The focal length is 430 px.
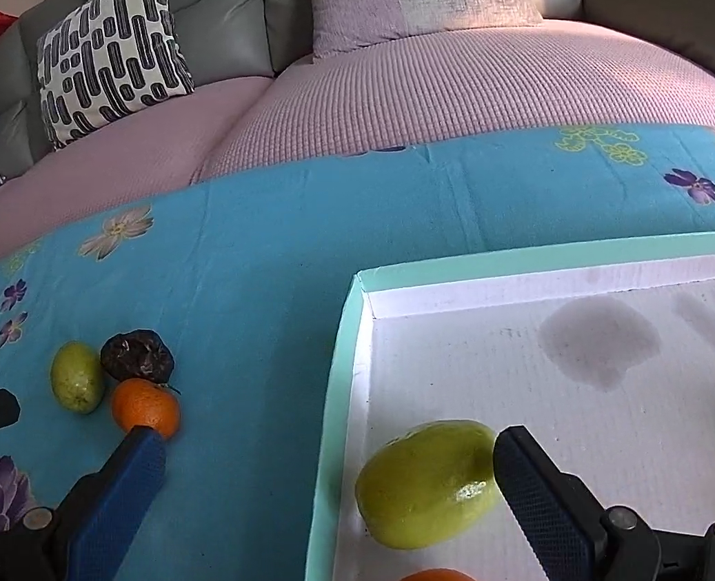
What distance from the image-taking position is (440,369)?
0.179 meters

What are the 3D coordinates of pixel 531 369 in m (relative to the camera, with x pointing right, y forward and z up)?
(0.075, 0.168, -0.033)

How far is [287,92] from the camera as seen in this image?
0.547 m

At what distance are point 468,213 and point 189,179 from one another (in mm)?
375

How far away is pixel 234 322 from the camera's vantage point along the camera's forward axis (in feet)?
0.766

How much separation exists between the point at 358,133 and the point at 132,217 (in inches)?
9.37

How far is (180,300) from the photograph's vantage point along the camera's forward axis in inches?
10.23

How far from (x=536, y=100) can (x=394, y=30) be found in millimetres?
351

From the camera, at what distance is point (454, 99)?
395 millimetres

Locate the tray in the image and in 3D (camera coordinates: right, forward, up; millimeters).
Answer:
(337, 390), at (-7, 154, -37)

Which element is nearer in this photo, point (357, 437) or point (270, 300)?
point (357, 437)

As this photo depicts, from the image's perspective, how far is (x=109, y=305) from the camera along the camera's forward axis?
27.5cm

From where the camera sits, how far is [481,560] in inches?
4.68

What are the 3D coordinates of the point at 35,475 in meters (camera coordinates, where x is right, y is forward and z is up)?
(-0.187, 0.177, -0.107)

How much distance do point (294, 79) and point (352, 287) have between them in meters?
0.530

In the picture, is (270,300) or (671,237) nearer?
(671,237)

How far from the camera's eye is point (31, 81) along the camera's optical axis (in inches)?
35.43

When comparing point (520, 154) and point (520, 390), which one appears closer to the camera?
point (520, 390)
